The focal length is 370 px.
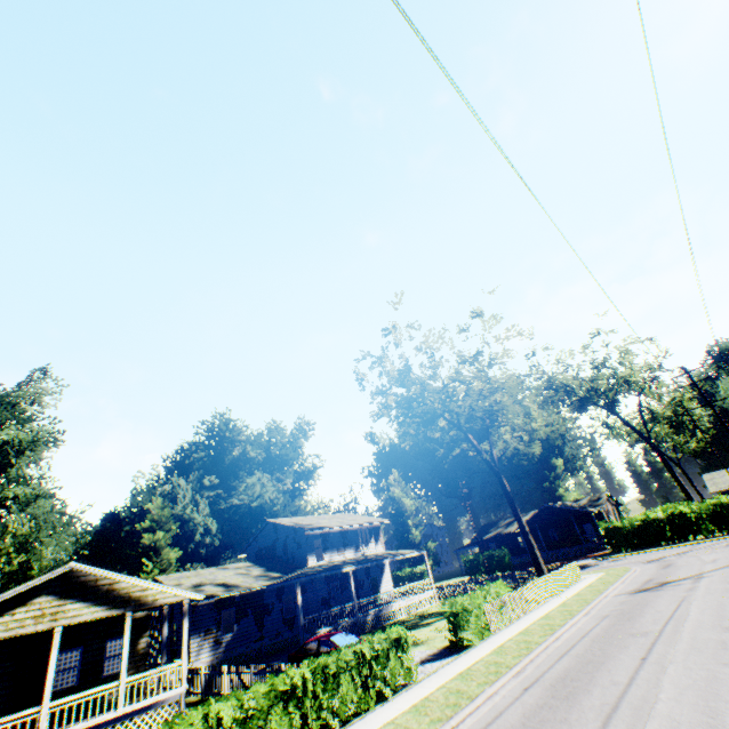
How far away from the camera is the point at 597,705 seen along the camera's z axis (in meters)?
8.82

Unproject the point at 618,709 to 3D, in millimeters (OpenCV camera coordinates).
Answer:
(5904, 8065, 8432)

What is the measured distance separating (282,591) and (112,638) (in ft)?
41.2

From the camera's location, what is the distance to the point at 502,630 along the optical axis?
1773 centimetres

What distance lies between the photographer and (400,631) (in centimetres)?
1388

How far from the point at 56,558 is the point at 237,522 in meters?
43.8

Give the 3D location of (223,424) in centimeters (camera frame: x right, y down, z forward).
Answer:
(-2108, 937, 5452)

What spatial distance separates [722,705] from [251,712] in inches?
425

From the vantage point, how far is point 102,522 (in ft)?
151

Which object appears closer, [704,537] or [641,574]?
[641,574]

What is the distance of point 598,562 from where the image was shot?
35.0m

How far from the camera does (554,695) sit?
989 cm

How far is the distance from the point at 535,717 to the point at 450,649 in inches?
357

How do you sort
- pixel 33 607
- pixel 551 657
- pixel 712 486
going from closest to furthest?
pixel 551 657 < pixel 33 607 < pixel 712 486

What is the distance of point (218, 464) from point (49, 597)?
3901cm

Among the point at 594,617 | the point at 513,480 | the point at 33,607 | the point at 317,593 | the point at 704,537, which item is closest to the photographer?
the point at 33,607

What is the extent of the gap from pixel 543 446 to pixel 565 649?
72289 mm

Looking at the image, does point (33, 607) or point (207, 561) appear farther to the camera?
point (207, 561)

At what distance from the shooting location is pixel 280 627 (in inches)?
1088

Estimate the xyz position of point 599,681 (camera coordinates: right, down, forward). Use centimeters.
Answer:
(651, 886, 1007)

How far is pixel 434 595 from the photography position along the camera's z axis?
33.6 m

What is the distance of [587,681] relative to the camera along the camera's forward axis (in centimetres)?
1024

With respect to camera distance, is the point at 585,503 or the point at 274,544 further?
the point at 585,503
